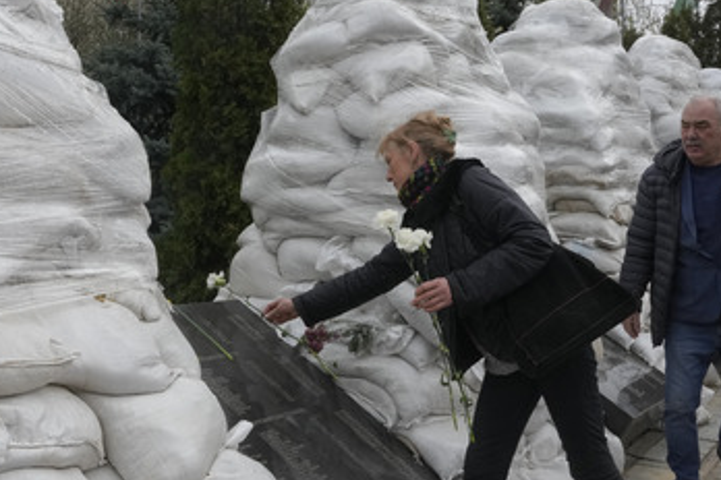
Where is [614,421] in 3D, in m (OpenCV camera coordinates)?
(1.25, 0.90, 4.76)

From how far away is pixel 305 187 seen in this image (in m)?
3.96

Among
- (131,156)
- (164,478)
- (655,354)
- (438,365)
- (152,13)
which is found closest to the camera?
(164,478)

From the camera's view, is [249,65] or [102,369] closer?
[102,369]

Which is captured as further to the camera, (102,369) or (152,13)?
(152,13)

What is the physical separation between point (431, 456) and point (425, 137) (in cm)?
122

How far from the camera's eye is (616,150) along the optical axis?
21.6 ft

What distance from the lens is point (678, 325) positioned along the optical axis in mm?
3935

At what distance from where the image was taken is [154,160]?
801cm

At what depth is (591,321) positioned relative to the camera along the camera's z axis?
2.73 metres

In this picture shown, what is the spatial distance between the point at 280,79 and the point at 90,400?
240 centimetres

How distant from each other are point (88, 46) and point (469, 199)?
36.7 feet

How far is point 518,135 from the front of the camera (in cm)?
429

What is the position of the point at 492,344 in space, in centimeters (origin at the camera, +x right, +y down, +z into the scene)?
(38, 30, 280)

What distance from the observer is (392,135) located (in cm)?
293

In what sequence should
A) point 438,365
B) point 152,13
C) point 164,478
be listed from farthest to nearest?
point 152,13
point 438,365
point 164,478

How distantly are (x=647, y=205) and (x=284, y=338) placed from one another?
160 cm

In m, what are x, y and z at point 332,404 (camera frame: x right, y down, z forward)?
(-0.11, 0.61, 3.56)

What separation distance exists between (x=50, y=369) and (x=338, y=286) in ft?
4.13

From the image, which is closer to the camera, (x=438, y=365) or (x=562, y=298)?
(x=562, y=298)

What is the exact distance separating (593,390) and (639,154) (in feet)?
15.4

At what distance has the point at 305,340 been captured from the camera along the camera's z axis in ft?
11.8

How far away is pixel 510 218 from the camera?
272cm
